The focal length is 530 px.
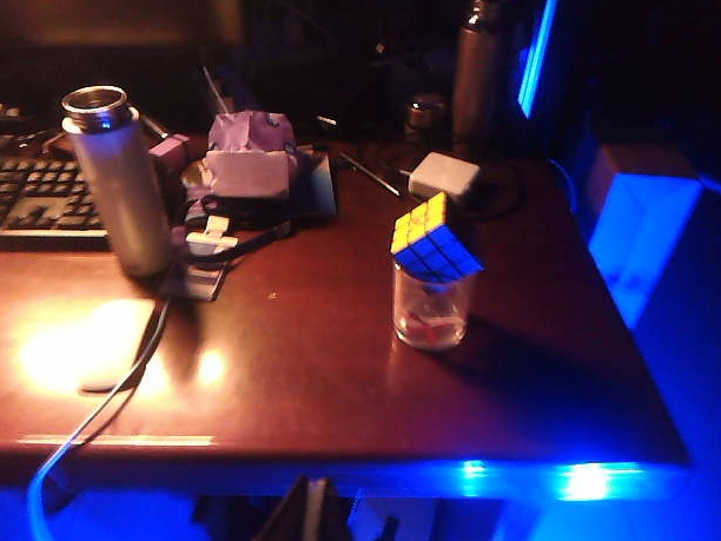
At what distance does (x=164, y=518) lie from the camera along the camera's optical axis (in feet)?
3.863

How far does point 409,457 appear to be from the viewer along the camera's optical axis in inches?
17.71

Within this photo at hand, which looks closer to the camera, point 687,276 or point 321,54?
point 321,54

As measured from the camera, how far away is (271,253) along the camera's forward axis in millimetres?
649

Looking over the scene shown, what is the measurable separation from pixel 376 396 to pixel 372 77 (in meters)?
0.589

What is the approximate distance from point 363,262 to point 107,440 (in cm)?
32.1

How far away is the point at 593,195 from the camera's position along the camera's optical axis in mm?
803

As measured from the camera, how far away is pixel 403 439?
460 mm

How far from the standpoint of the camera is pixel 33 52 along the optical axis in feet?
2.794

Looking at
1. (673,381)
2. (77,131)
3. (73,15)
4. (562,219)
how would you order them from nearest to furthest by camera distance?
(77,131) < (562,219) < (73,15) < (673,381)

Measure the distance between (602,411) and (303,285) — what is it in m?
0.328

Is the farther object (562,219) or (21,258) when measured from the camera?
(562,219)

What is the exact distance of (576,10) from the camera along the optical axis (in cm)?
91.1

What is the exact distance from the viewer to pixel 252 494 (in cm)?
47.9

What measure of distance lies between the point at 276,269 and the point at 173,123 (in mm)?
406

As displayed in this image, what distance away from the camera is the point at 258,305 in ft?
1.910

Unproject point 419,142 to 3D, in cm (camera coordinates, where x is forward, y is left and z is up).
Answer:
(84.3, -9.4, 20.3)

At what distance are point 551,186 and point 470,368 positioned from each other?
1.197 ft

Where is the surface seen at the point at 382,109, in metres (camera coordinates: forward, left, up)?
(0.908, -0.037, 0.274)

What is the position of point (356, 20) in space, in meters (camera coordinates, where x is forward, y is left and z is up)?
(1.037, 0.008, 0.482)

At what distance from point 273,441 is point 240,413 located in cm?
4.3

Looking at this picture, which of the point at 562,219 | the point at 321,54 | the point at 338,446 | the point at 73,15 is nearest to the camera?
the point at 338,446

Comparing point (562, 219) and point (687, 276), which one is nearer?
point (562, 219)
